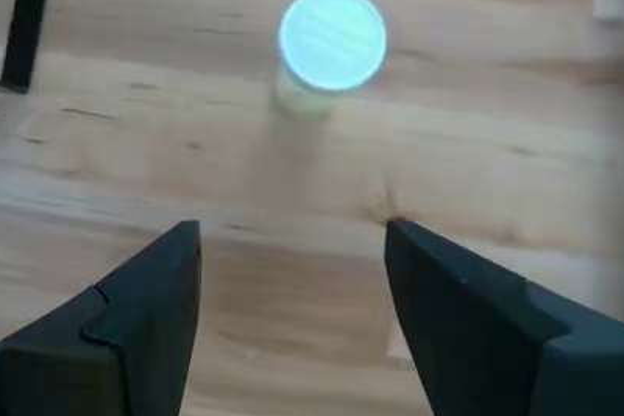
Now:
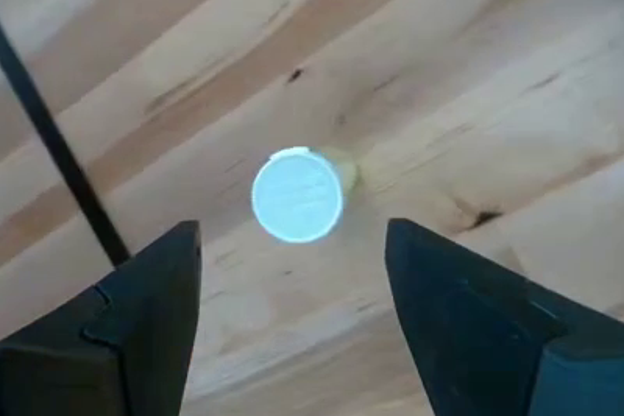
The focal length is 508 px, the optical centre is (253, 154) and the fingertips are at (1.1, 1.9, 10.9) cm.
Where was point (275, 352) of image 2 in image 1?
[119, 212]
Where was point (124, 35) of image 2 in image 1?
out of view
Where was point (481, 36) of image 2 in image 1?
[506, 80]
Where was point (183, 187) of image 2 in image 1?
out of view
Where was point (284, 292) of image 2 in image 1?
[176, 161]
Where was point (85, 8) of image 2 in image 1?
out of view
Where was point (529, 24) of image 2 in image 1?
[543, 100]
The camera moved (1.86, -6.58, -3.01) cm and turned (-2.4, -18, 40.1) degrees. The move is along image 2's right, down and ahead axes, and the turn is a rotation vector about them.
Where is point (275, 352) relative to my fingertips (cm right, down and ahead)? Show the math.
In image 1: (119, 212)
Lens distortion: small
Without the rotation = (119, 212) rotated by (2.4, 18, -40.1) degrees = (329, 209)
Shift in y = 209 - 352 = -143 px
Pixels from centre = 209 - 154 = 55 px
Depth = (focal length * move down - pixels from centre * move ahead) / shift = (508 * (-6.58) - 55 * (-3.01)) / (-143) = (-3342.64 - (-165.55)) / (-143) = -3177.09 / (-143) = 22.2 cm
Right of the camera = (x - centre x) * depth / focal length = (275 - 253) * 22.2 / 508 = 1.0 cm
Down from the camera = (y - centre y) * depth / focal length = (352 - 154) * 22.2 / 508 = 8.7 cm
Offset = (right, down, depth) - fingertips = (1.0, 8.7, 22.2) - (1.1, 1.9, 10.9) = (-0.1, 6.8, 11.3) cm
Between the fingers? no
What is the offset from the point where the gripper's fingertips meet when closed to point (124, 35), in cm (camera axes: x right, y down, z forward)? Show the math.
In image 1: out of view, so can't triangulate
Depth by eye ~ 22.9 cm
Right of the camera = (x - centre x) * depth / focal length = (124 - 253) * 22.9 / 508 = -5.8 cm
Down from the camera = (y - centre y) * depth / focal length = (35 - 154) * 22.9 / 508 = -5.4 cm
Offset = (right, down, depth) - fingertips = (-5.8, -5.4, 22.9) - (1.1, 1.9, 10.9) = (-6.9, -7.3, 12.0) cm
Between the fingers? no
